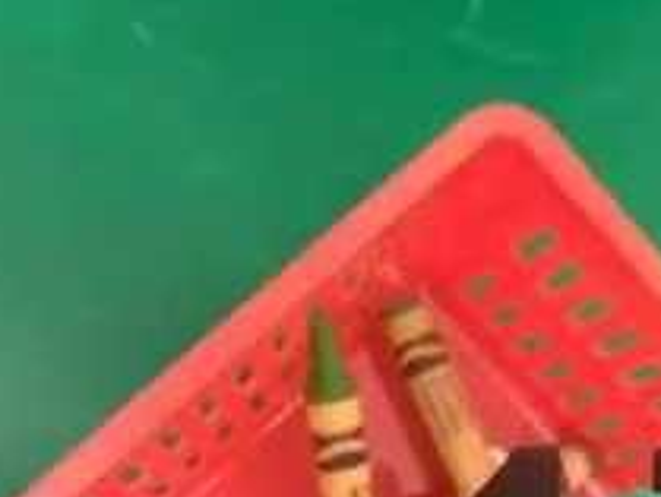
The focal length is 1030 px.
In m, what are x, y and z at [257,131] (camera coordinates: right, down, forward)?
(-0.013, -0.022, 0.208)

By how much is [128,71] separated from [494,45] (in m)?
0.07

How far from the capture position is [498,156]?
15.5 cm

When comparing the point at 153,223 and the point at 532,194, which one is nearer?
the point at 532,194

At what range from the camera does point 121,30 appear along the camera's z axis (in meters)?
0.21

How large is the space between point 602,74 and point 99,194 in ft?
0.34

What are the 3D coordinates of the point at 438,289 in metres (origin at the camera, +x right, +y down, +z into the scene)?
(0.021, 0.008, 0.195)

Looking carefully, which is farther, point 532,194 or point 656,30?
point 656,30

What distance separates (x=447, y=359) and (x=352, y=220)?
0.157 feet

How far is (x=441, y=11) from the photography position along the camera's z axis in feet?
0.71

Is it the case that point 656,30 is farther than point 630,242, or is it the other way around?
point 656,30

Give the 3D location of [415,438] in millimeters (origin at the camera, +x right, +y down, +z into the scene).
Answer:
(17, 36, 194)

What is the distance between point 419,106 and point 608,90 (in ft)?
0.14

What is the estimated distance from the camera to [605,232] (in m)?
0.15

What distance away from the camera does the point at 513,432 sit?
196mm

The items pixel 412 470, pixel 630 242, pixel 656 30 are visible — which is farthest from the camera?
pixel 656 30

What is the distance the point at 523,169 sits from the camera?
15.4 cm

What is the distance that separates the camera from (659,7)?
0.22 meters

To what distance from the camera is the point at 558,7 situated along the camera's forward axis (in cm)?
21.9

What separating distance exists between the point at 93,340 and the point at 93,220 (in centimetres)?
2.2

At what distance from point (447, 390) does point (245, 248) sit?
0.160ft

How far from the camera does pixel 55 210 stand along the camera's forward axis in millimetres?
202

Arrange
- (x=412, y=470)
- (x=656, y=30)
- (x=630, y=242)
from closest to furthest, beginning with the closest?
(x=630, y=242) → (x=412, y=470) → (x=656, y=30)
